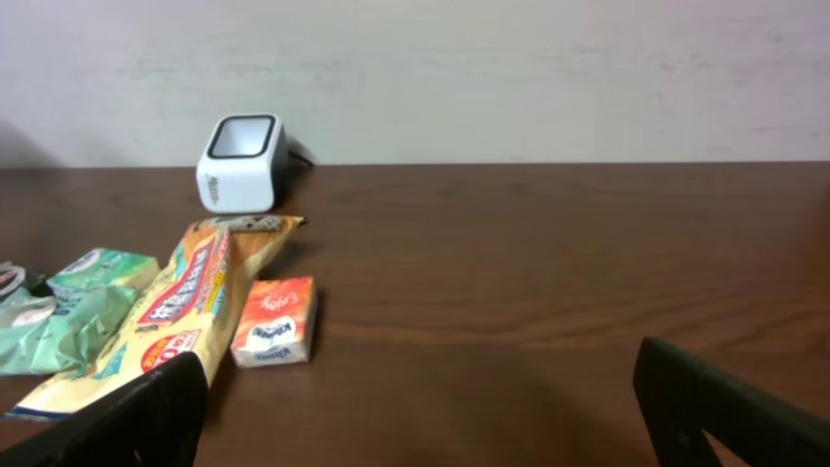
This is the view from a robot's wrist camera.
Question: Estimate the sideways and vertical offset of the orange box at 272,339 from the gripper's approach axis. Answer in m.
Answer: The in-plane displacement from the gripper axis to the orange box at 272,339 amounts to 0.098m to the left and 0.119m down.

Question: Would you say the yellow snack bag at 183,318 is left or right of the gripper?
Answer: I'm going with left.

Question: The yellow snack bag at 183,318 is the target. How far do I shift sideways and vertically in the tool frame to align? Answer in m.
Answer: To line the gripper up with the yellow snack bag at 183,318 in its own frame, it should move 0.162m to the left and 0.108m down.

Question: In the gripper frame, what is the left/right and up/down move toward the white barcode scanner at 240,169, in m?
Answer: It's 0.198m to the left and 0.063m down in the gripper's frame.

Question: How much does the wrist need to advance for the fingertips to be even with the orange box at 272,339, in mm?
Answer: Close to 163mm.

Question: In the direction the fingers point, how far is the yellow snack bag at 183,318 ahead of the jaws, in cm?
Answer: Still 17.1cm.

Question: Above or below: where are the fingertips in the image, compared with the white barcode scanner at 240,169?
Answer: In the image, the fingertips are below the white barcode scanner at 240,169.

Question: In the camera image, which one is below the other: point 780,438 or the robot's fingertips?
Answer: In the camera image, point 780,438 is below the robot's fingertips.

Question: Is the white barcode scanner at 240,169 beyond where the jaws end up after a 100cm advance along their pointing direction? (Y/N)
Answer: N.

